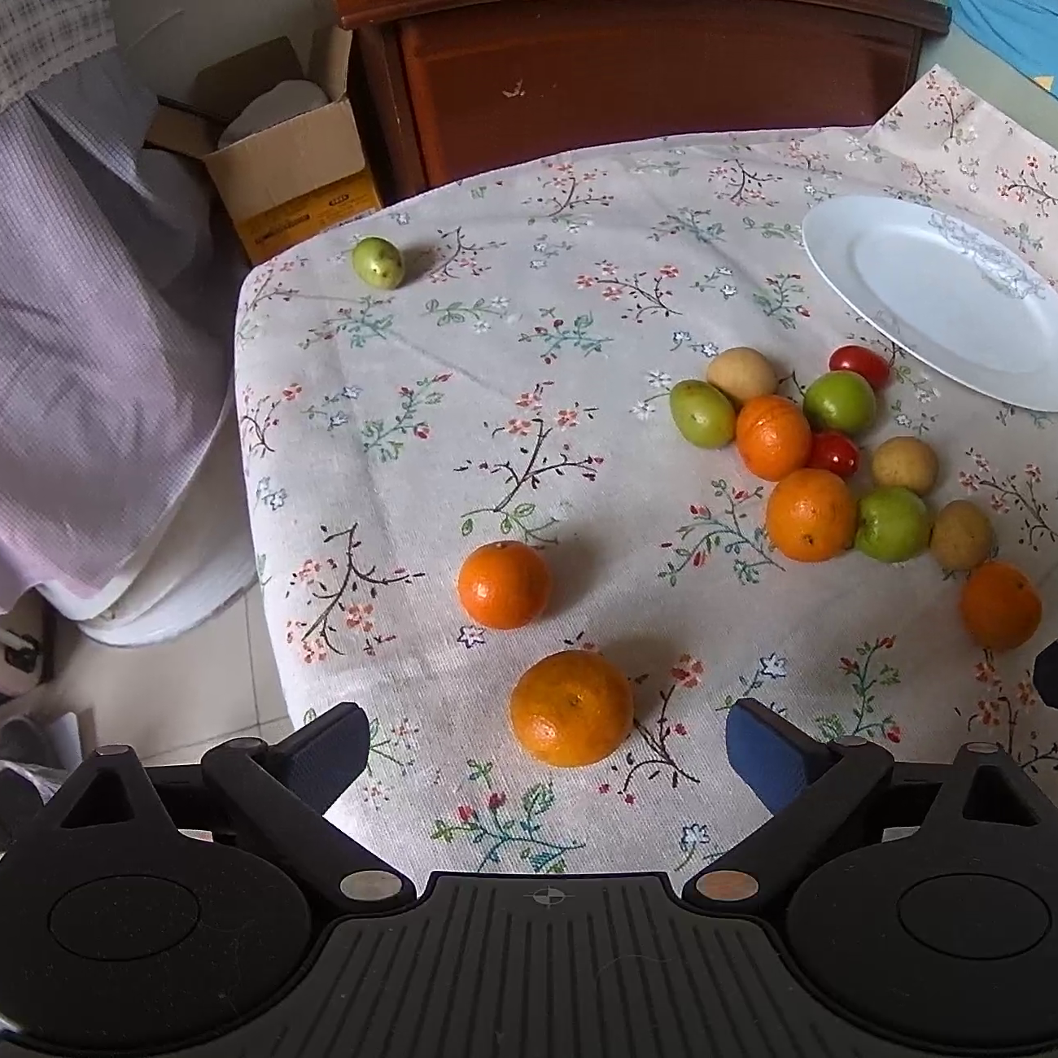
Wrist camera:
Quick one: is the mandarin under 2 centimeters wide? Answer yes or no.
Answer: No.
Find the distance between the lone green fruit near (377, 260) and the white plate near (1038, 382). Report lengths in centimetres. Use a full sentence.
Answer: The Euclidean distance from the lone green fruit to the white plate measures 36.3 centimeters.
